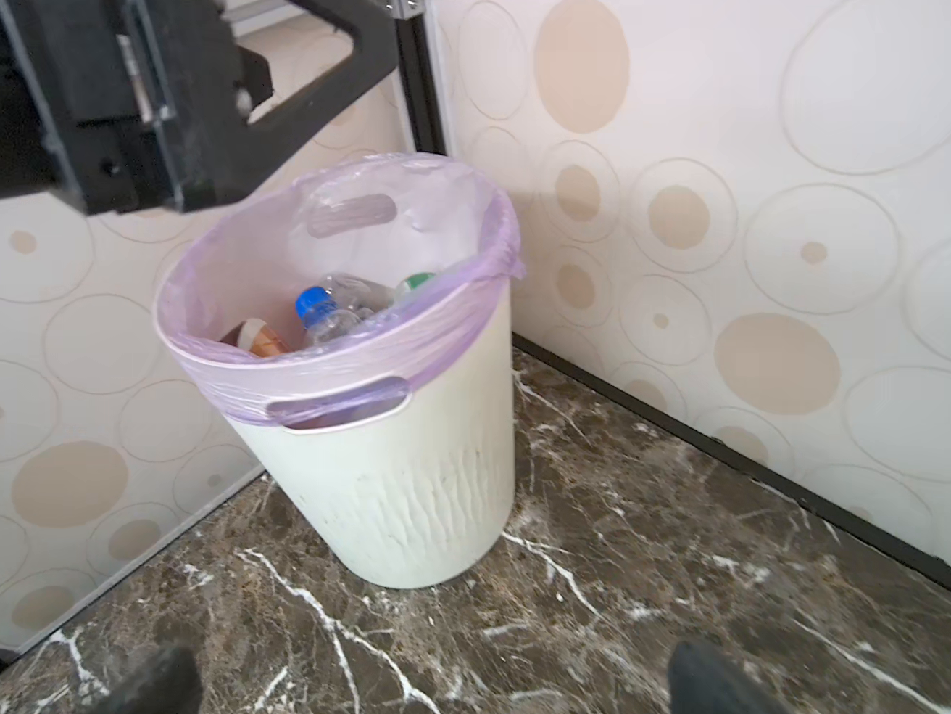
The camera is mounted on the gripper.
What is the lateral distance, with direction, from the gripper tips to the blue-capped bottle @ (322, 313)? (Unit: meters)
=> Left: 0.085 m.
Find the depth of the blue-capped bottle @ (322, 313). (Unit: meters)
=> 0.391 m.
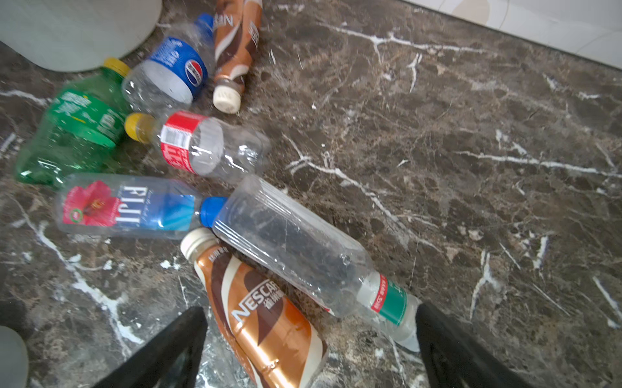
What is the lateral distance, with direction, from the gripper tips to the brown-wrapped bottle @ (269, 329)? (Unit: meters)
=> Left: 0.030 m.
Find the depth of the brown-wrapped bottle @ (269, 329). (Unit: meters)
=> 0.167 m.
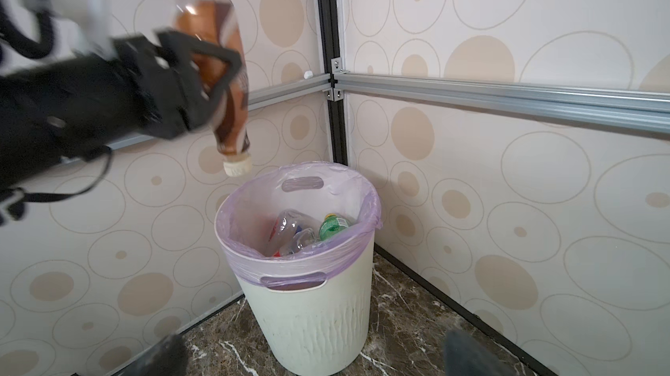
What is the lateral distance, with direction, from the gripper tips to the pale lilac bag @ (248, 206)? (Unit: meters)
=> Left: 0.122 m.
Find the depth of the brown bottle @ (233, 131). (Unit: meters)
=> 0.277 m.
